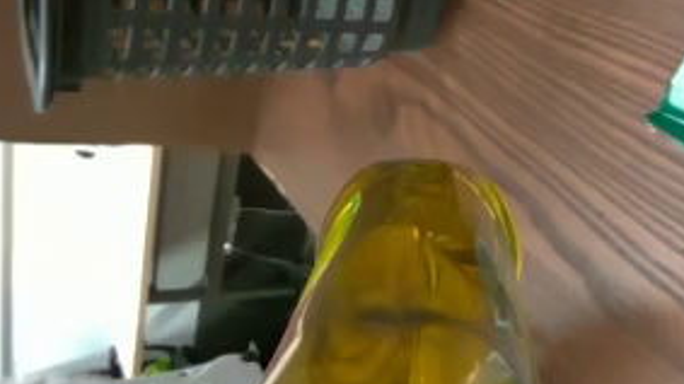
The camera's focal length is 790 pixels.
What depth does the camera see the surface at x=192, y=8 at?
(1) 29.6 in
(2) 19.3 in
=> (2)
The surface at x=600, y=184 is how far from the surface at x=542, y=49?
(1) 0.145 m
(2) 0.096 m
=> (2)
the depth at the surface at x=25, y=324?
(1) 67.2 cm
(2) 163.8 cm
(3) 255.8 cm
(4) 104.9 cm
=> (3)
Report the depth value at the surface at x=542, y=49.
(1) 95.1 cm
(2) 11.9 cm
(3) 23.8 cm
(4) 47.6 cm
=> (4)
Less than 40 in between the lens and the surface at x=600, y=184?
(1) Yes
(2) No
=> (1)
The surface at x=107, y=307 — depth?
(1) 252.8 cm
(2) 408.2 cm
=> (1)
